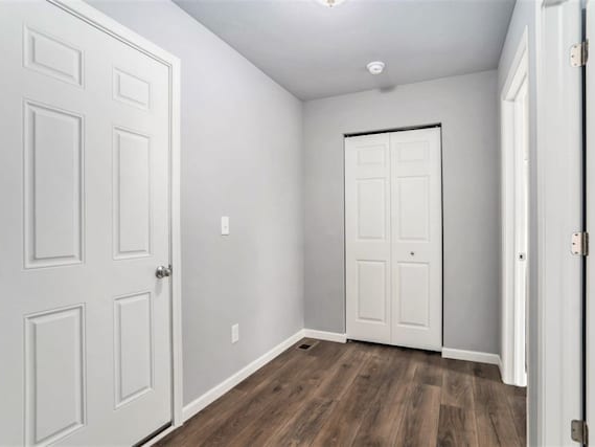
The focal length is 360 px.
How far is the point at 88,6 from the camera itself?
1.59 metres

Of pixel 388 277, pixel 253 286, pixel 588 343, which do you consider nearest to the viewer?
pixel 588 343

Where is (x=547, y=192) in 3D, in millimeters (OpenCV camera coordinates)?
(990, -125, 1393)

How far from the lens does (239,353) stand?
8.68 feet

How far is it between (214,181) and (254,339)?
4.25 ft

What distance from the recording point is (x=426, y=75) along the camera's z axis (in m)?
3.02

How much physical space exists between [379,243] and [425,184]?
2.24ft

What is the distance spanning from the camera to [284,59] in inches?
108

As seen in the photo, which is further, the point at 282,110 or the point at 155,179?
the point at 282,110

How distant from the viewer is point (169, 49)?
204cm

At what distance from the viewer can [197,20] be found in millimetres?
2231

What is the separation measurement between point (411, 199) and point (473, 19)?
147cm

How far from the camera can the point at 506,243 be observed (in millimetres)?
2505

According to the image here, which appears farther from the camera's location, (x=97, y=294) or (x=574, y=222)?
(x=97, y=294)

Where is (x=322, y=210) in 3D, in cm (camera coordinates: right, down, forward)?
(25, -13, 360)

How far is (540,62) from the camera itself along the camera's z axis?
1.42m

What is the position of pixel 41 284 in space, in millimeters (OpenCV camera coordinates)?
(-1013, 240, 1436)

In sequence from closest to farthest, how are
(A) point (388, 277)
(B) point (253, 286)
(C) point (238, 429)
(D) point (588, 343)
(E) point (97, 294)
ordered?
(D) point (588, 343) < (E) point (97, 294) < (C) point (238, 429) < (B) point (253, 286) < (A) point (388, 277)

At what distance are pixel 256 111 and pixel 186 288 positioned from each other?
154cm

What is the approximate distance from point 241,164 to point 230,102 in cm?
45

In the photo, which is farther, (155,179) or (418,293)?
(418,293)

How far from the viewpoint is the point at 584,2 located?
4.35 feet

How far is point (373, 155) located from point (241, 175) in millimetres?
1380
